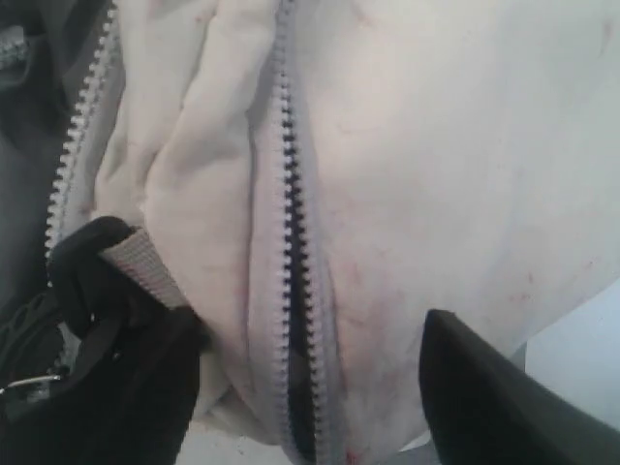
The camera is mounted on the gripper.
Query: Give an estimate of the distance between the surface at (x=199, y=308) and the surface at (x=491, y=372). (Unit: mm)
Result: Looks like 62 mm.
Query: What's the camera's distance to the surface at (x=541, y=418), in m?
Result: The camera is 0.073 m from the surface at (x=541, y=418).
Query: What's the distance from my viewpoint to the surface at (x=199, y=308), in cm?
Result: Somewhere near 10.8 cm.
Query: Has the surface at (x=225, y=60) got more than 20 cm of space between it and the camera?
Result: no
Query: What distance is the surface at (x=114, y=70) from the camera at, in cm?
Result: It's roughly 11.1 cm from the lens.
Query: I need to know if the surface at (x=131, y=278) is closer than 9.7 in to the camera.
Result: yes
